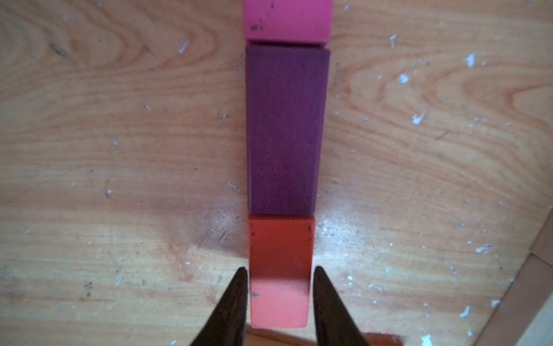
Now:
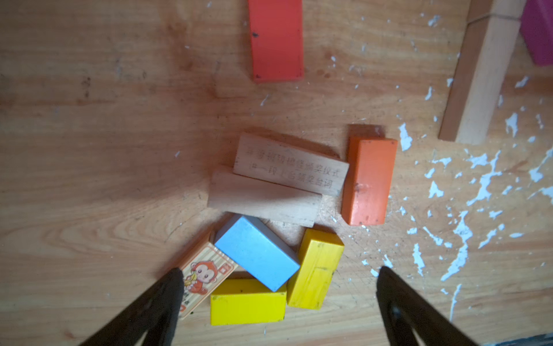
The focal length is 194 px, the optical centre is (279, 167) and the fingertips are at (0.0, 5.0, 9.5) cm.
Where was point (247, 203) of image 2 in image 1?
out of view
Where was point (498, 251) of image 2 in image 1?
out of view
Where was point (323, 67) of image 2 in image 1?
[337, 285]
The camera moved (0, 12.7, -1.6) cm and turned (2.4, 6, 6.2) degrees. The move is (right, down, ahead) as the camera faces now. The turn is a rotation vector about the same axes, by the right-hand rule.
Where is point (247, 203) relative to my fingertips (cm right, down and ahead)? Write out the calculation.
Match in image 1: out of view, so can't triangulate
Depth ~ 13.0 cm
Right of the camera = (x - centre x) * depth / focal length = (247 - 279) * 13.0 / 194 = -2.1 cm
Down from the camera = (y - centre y) * depth / focal length = (203 - 167) * 13.0 / 194 = 2.4 cm
From the fingertips = (right, down, depth) - fingertips = (-2.1, 2.4, 13.0) - (0.0, 5.0, 9.5) = (-2.1, -2.6, 3.5) cm
Between the fingers? no
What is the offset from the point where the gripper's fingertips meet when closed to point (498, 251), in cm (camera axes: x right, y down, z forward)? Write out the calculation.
Match in image 1: out of view, so can't triangulate
Depth ~ 19.3 cm
Right of the camera ~ 21.9 cm
Down from the camera ~ 7.9 cm
From the fingertips = (right, down, depth) - fingertips = (21.9, 7.9, 19.3) - (0.0, 5.0, 9.5) = (21.9, 2.9, 9.8) cm
Between the fingers? no
